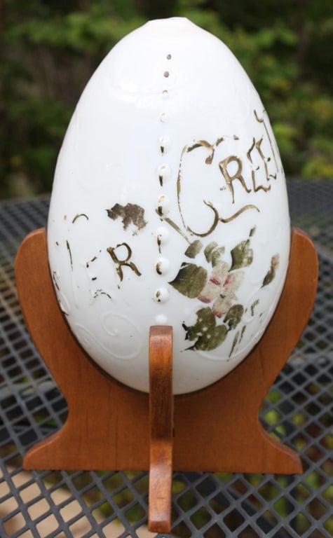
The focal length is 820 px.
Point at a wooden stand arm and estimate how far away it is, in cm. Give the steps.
Position in the image: (160, 429)
Edges: (160, 326), (160, 531)
Span in the image = 531 - 326 = 205 px
Real span ≈ 7.8 cm
Depth = focal length × real span / span in the image = 820 × 7.8 / 205 = 31.2 cm
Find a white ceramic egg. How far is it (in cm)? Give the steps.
Position in the image: (168, 209)
Edges: (171, 18), (174, 391)
Span in the image = √((174 - 171)² + (391 - 18)²) = 373 px
Real span ≈ 14.1 cm
Depth = focal length × real span / span in the image = 820 × 14.1 / 373 = 31.0 cm
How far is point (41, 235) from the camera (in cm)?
34.1
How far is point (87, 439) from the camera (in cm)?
36.6
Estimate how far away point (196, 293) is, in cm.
30.7
